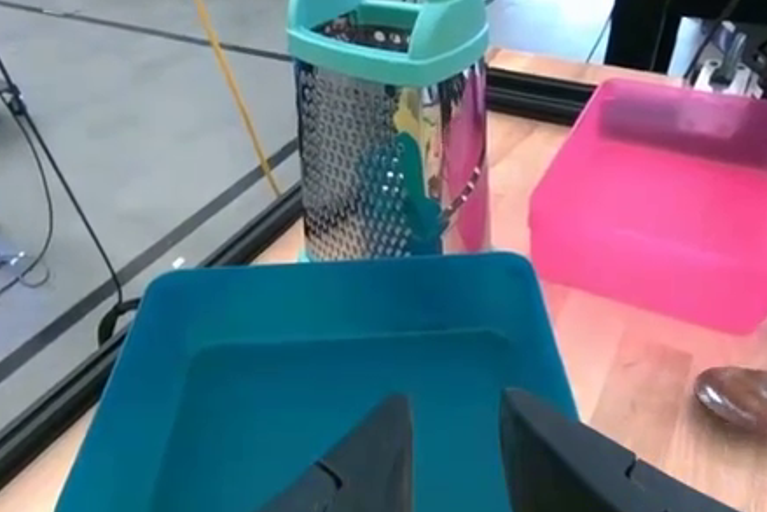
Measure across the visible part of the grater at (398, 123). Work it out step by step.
True size ≈ 12.4 cm
Opposite edges: (300, 125), (485, 123)
Apparent size = √((485 − 300)² + (125 − 123)²) = 185 px
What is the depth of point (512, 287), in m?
0.39
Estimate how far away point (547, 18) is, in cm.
314.4
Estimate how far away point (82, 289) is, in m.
1.84
